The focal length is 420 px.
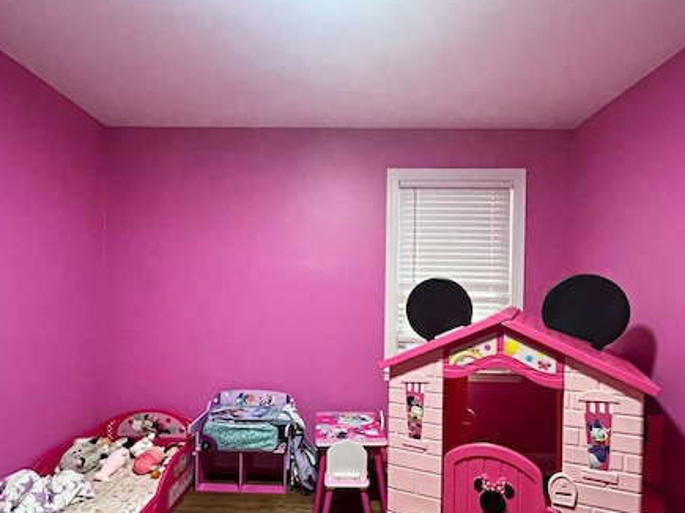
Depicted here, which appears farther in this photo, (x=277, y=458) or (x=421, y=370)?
(x=277, y=458)

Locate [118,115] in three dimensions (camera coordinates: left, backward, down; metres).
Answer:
(1.49, -2.89, -0.92)

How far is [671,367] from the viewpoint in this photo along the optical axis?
199 centimetres

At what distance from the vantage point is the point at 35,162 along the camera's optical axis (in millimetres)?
2393

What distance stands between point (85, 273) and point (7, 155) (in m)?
0.86

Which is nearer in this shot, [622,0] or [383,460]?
[622,0]

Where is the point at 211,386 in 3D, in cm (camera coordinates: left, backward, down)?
(94, -290, 94)

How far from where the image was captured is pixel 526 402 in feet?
9.33

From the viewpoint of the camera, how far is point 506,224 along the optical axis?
3034 mm

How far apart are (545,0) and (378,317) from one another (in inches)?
75.3

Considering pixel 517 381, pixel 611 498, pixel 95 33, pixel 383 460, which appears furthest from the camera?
pixel 517 381

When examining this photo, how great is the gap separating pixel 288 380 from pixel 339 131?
5.87 feet

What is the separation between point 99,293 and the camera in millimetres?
2930

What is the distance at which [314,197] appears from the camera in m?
3.01

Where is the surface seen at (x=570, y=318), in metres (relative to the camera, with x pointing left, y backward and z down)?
(-1.15, -2.10, 0.33)

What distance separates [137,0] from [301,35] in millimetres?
664

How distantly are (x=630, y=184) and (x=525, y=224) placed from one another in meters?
0.69

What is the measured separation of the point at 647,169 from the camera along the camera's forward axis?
2.28 meters

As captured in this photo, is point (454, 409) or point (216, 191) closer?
point (454, 409)

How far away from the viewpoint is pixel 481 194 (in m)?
3.06

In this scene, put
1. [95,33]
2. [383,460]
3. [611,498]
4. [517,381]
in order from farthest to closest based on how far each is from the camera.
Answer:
[517,381]
[383,460]
[95,33]
[611,498]

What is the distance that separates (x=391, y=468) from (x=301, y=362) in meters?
1.05

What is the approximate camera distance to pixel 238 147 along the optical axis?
9.97 feet
